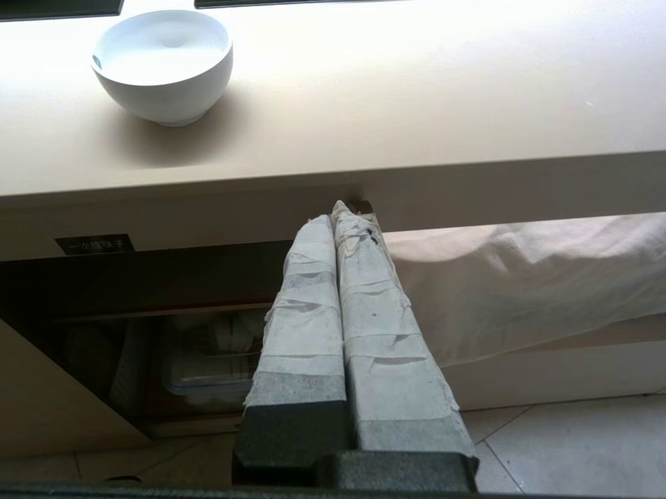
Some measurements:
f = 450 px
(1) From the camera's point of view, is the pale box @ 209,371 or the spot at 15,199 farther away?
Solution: The pale box @ 209,371.
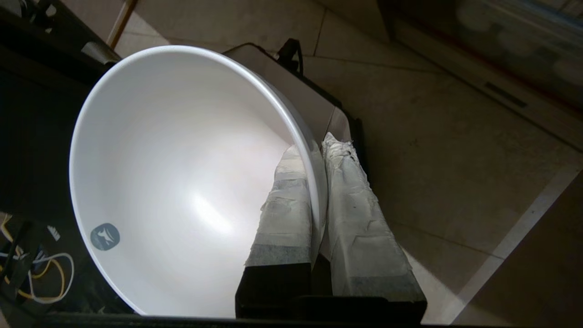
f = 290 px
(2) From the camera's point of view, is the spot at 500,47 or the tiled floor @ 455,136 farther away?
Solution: The tiled floor @ 455,136.
